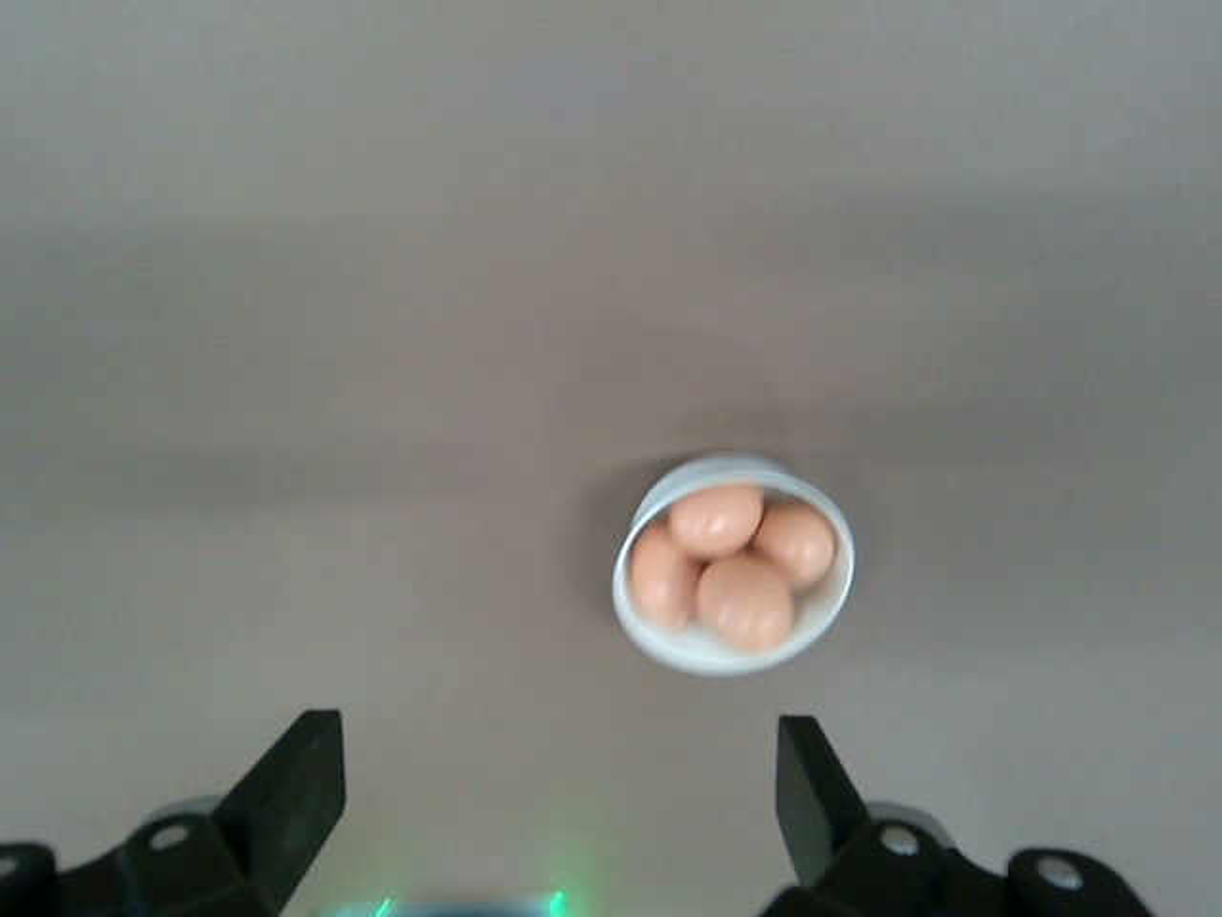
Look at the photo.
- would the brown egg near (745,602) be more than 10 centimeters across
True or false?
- false
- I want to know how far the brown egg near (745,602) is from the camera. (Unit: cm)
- 34.2 centimeters
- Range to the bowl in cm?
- 39.1 centimeters
